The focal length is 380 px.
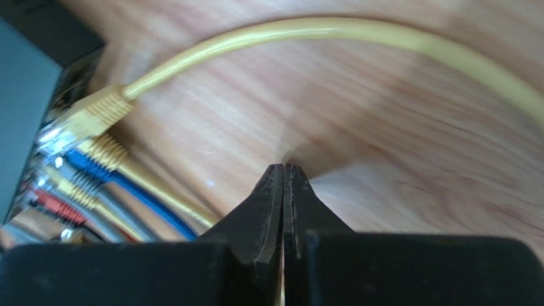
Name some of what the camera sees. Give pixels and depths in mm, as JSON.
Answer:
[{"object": "yellow plug", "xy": [93, 114], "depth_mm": 155}]

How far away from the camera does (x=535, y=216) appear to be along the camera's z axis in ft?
0.38

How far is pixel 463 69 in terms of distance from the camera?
100 millimetres

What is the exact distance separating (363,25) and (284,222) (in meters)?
0.06

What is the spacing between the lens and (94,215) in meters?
0.22

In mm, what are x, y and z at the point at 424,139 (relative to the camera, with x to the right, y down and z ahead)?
(48, -4, 118)

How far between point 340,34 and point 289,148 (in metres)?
0.05

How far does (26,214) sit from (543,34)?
319 mm

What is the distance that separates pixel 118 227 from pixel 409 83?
0.19m

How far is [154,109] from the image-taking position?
0.17 m

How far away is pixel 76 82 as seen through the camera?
0.521ft

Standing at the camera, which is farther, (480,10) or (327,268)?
(480,10)

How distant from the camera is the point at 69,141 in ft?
0.55

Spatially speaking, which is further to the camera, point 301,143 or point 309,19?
point 301,143

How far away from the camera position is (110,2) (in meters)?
0.14

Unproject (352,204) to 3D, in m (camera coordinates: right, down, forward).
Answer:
(0.032, 0.020, 0.148)

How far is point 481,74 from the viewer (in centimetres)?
9.9

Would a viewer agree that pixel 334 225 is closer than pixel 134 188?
Yes
